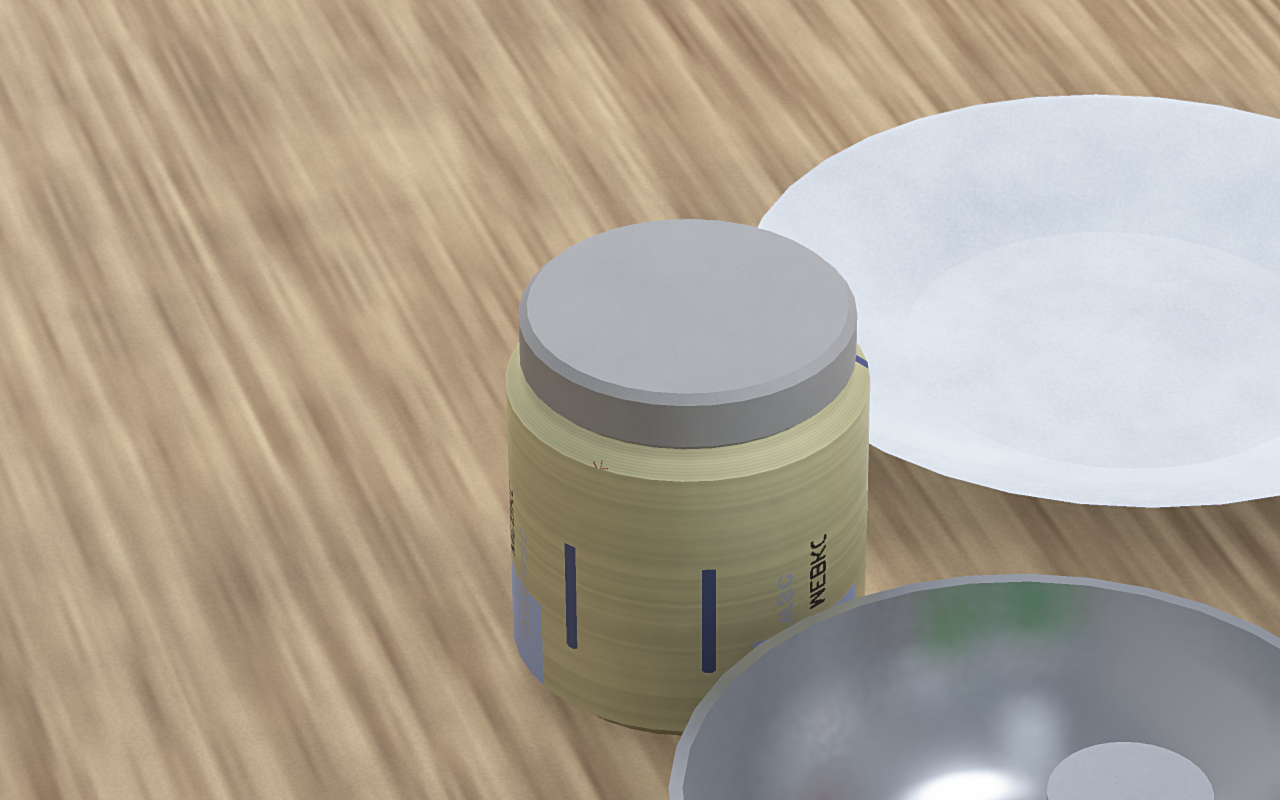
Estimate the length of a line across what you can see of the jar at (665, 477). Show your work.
True span ≈ 8.2 cm
Opposite edges: (509, 477), (867, 477)
Apparent span = 867 − 509 = 358 px
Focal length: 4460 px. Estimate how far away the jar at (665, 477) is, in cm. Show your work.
Distance = focal length × true span / apparent span = 4460 × 8.2 / 358 = 102.2 cm
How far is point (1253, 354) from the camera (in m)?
1.161
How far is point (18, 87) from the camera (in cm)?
128.9
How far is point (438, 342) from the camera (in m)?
1.176
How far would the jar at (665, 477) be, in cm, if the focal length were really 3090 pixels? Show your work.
Distance = focal length × true span / apparent span = 3090 × 8.2 / 358 = 70.8 cm
